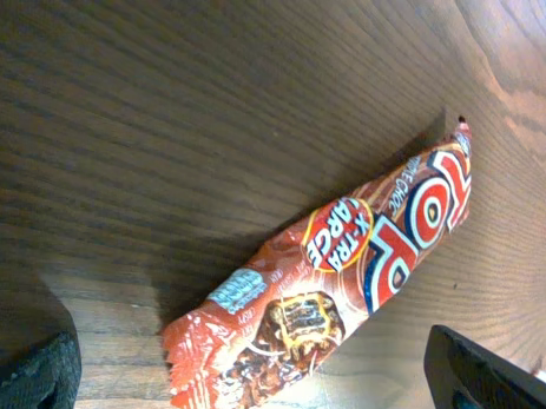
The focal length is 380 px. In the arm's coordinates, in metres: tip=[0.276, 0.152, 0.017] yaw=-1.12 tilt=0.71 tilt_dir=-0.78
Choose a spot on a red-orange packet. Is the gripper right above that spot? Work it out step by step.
Red-orange packet: pixel (324, 272)
Going straight down, the gripper lands at: (214, 332)
Offset right in the picture ≈ 0.052 m
Offset up in the picture ≈ 0.004 m
Picture right, in the arm's axes = (cos(yaw), sin(yaw)) = (cos(-1.12), sin(-1.12)) = (0.436, -0.900)
Picture up, in the arm's axes = (-sin(yaw), cos(yaw)) = (0.900, 0.436)
Move = offset right × picture right + offset up × picture up = 0.052 × (0.436, -0.900) + 0.004 × (0.900, 0.436) = (0.026, -0.045) m
Goal = tip + move = (0.276, 0.152) + (0.026, -0.045) = (0.302, 0.107) m
Distance to move = √(0.026² + (-0.045)²) = 0.052 m
Lined up (within 0.02 m)? 0.052 ≥ 0.02, so no
